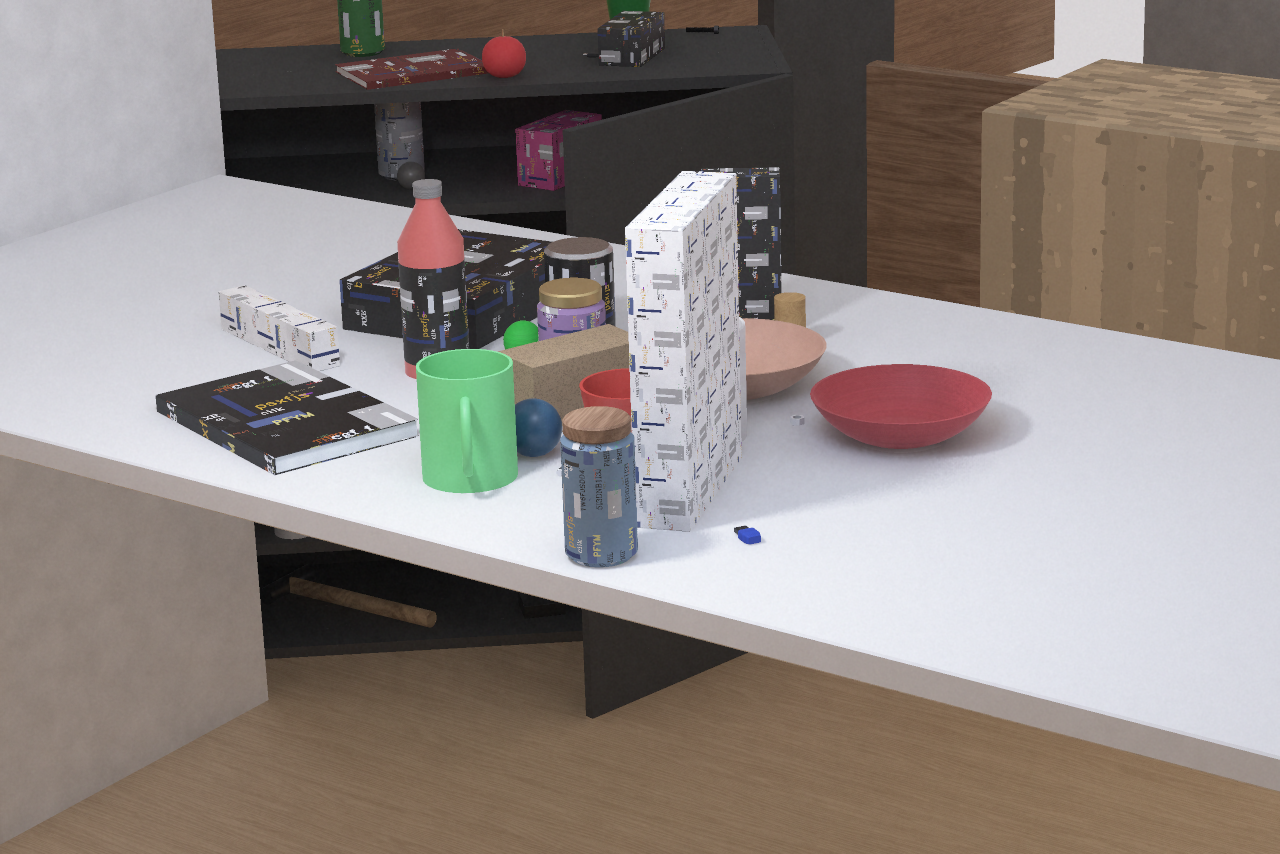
Input: Calculate the distance from the USB stick at (748,534) to the spot at (739,240). Reply in plain English.
Output: The distance of the USB stick at (748,534) from the spot at (739,240) is about 1.9ft.
Input: How much distance lies between the book at (286,417) and the spot at (214,206), point to point? Reply in plain English.
Output: The segment joining the book at (286,417) and the spot at (214,206) has a length of 2.9ft.
Input: Along the viewing direction, how far away is the bottle at (431,279)? Reply in plain English.
Output: From where the picture was taken, the bottle at (431,279) is about 9.8ft away.
Input: Tell me if the USB stick at (748,534) is farther away than the box at (279,328). (Y/N)
Output: N
Input: Out of the spot at (1145,259) and the spot at (715,253), which one is the farther away? Reply in plain English.
Output: Given the spot at (1145,259) and the spot at (715,253), the farther one from the lens is the spot at (1145,259).
Input: Which one is closer to the lens, the spot at (719,659) or the spot at (518,296), in this image? Reply in plain English.
Output: Of the spot at (719,659) and the spot at (518,296), nearest the camera position is the spot at (518,296).
Input: Which one's nearer, the spot at (467,495) or the spot at (214,206)? Reply in plain English.
Output: Out of the spot at (467,495) and the spot at (214,206), closest to the camera is the spot at (467,495).
Input: the depth at the book at (286,417)? Reply in plain English.
Output: Along the camera's viewing axis, the book at (286,417) is 9.4ft out.
